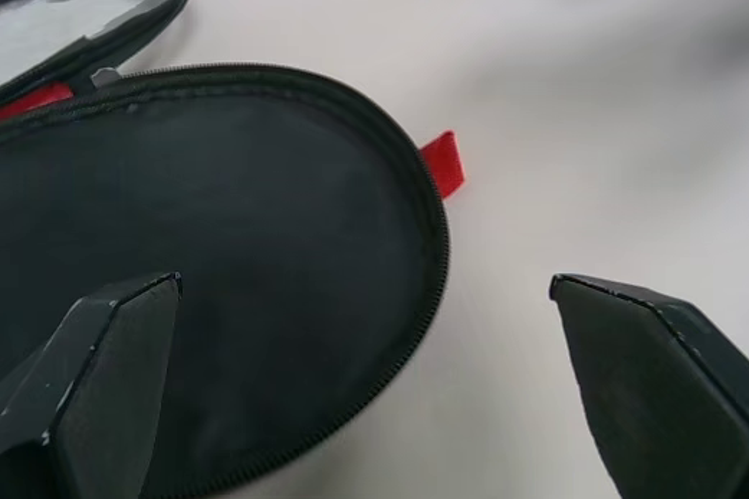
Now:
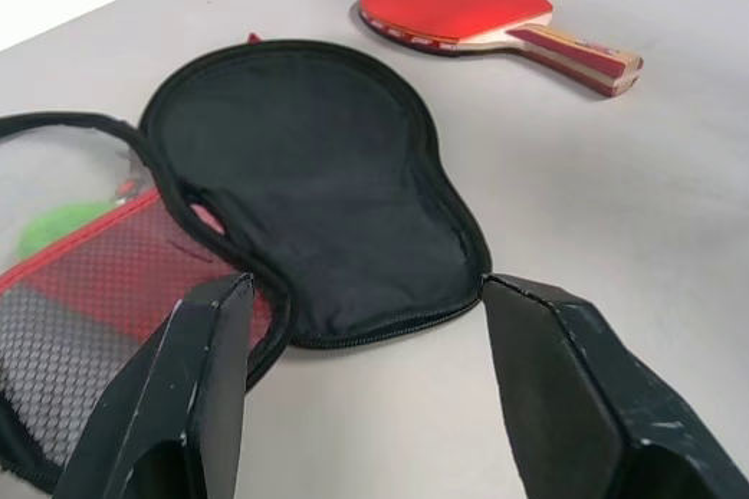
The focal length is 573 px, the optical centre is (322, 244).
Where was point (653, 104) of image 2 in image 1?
out of view
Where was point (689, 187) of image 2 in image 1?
out of view
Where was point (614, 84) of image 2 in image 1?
out of view
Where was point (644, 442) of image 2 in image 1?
on the gripper
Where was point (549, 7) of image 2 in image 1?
out of view
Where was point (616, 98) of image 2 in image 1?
out of view
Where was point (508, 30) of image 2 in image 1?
out of view
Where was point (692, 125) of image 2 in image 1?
out of view
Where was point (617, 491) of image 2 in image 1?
on the gripper
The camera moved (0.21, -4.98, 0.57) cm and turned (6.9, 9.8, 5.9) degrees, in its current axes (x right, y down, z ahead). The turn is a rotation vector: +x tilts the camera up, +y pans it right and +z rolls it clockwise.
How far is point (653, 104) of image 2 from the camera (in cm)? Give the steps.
Same point in image 1: out of view, so can't triangulate
Depth ~ 40.0 cm
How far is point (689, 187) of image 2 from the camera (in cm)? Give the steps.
Same point in image 1: out of view, so can't triangulate
Depth ~ 32.5 cm
